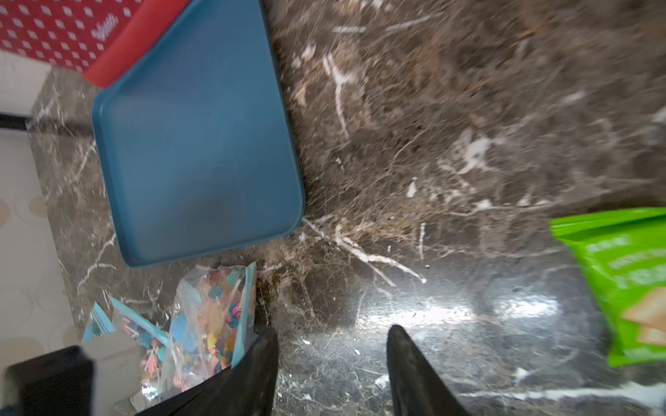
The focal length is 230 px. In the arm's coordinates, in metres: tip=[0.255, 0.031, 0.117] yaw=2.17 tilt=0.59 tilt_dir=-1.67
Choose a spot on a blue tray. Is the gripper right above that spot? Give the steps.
Blue tray: at (195, 144)
Spot straight below the gripper: (393, 260)
Gap right in the image ≈ -0.243 m
Gap up in the image ≈ 0.103 m
Image right, in the arm's axes = (cos(yaw), sin(yaw)) = (cos(2.17), sin(2.17)) = (-0.564, 0.826)
Image up, in the arm's axes = (-sin(yaw), cos(yaw)) = (-0.826, -0.564)
Move = gap right * image right + gap up * image up = -0.243 * (-0.564, 0.826) + 0.103 * (-0.826, -0.564) = (0.052, -0.259) m
Target = tip + move = (0.255, 0.031) + (0.052, -0.259) = (0.307, -0.228) m
Distance to move = sqrt(0.052^2 + (-0.259)^2) = 0.264 m
Lined up (within 0.02 m)? 0.264 >= 0.02, so no
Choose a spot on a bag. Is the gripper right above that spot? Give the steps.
Bag: at (212, 316)
Spot straight below the gripper: (393, 260)
Gap right in the image ≈ -0.216 m
Gap up in the image ≈ -0.095 m
Image right, in the arm's axes = (cos(yaw), sin(yaw)) = (cos(2.17), sin(2.17)) = (-0.564, 0.826)
Image up, in the arm's axes = (-sin(yaw), cos(yaw)) = (-0.826, -0.564)
Move = gap right * image right + gap up * image up = -0.216 * (-0.564, 0.826) + (-0.095) * (-0.826, -0.564) = (0.200, -0.125) m
Target = tip + move = (0.255, 0.031) + (0.200, -0.125) = (0.455, -0.094) m
Distance to move = sqrt(0.200^2 + (-0.125)^2) = 0.236 m
Lined up (within 0.02 m)? 0.236 >= 0.02, so no
